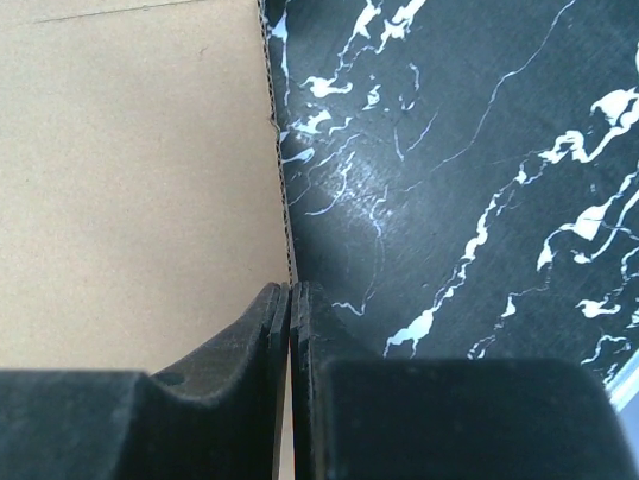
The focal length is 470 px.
Q1. I'd like to know the distance between the point at (399, 150) and the point at (259, 357). (Unit: centimetres) Digits only.
A1. 17.7

Q2. I'd like to know the distance between the point at (193, 202) and the point at (37, 64). (Unit: centimetres) Digits only.
A2. 7.5

Q3. I'd like to know the distance between the point at (242, 150) and the point at (46, 320). (Unit: centimetres) Digits only.
A3. 11.0

Q4. In this picture, how far from the camera is the point at (67, 257) in centimetres? Digits only.
A4. 18.7

Q5. Does the camera see the point at (399, 150) at a greater distance than the point at (46, 320)?
A5. yes

